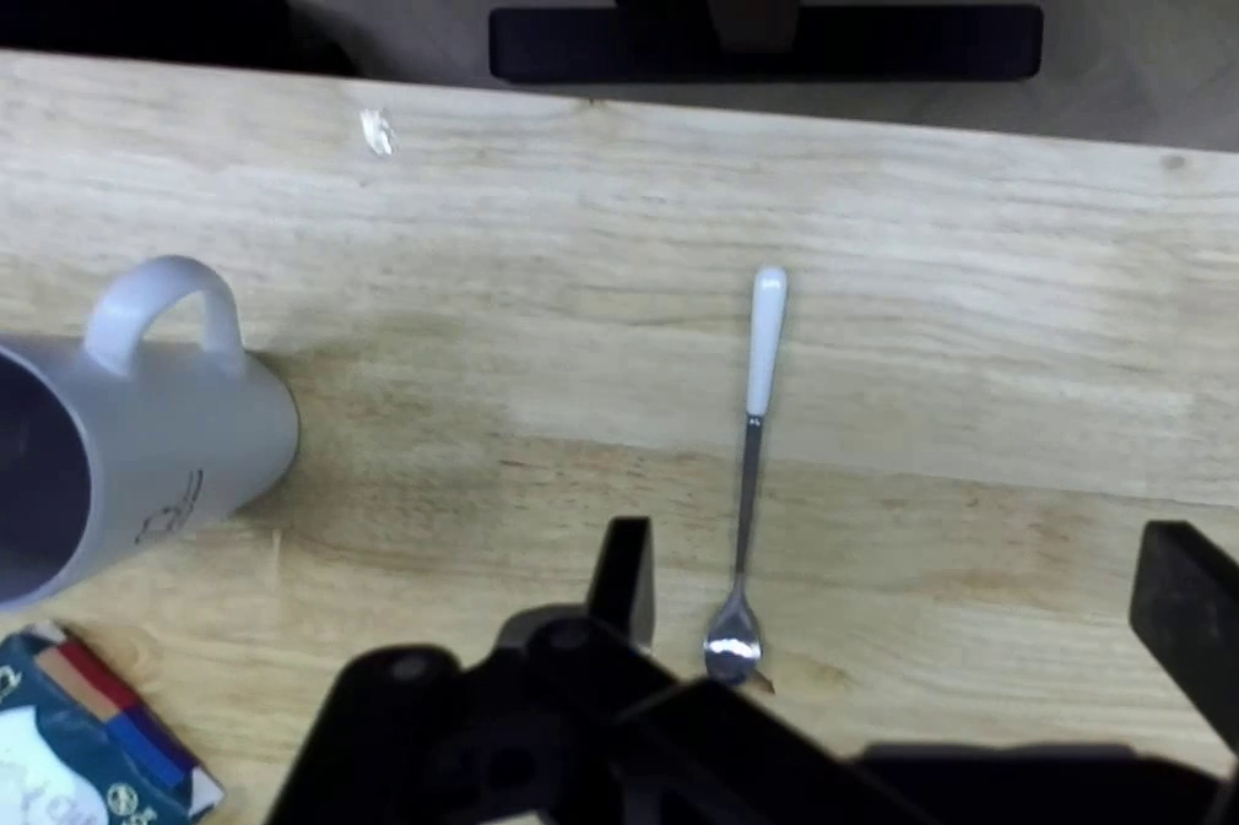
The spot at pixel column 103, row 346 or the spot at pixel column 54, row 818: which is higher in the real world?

The spot at pixel column 103, row 346

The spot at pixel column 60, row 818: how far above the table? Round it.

About 1 inch

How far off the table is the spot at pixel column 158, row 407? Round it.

About 4 inches

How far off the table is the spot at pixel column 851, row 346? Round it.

About 0 inches

